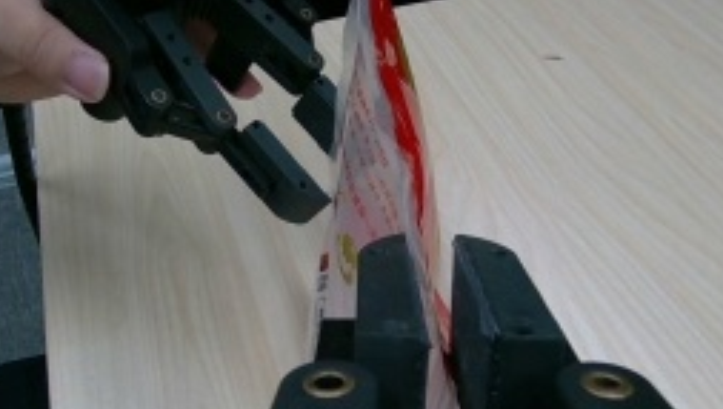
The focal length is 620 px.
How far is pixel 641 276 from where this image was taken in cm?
34.3

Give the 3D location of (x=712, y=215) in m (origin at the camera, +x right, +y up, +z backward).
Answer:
(0.216, -0.007, -0.373)

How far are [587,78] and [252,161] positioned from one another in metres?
0.33

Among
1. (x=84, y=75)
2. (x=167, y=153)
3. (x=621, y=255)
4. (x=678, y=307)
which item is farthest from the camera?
(x=167, y=153)

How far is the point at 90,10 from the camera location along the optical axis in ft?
0.71

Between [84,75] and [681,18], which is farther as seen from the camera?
[681,18]

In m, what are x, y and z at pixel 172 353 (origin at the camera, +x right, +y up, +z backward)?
(-0.095, -0.075, -0.312)

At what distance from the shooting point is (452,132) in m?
0.43

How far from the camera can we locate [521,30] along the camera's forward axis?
0.51m

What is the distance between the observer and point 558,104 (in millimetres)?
448

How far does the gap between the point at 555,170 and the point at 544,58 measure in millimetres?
126

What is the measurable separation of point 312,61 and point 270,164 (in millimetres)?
54

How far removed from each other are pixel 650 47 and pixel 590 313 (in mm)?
272

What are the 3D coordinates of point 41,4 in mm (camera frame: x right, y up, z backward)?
(-117, 73, -235)

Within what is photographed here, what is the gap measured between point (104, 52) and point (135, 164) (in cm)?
19.4

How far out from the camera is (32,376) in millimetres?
398

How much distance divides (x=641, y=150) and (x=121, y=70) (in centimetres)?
33.4

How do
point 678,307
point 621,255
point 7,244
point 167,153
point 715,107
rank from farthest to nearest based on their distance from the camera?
point 7,244 → point 715,107 → point 167,153 → point 621,255 → point 678,307

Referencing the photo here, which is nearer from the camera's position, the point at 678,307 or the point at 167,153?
the point at 678,307

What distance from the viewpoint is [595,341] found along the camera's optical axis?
313 millimetres

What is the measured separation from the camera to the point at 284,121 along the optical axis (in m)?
0.43

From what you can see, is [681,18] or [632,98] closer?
[632,98]

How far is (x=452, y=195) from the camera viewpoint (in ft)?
1.27
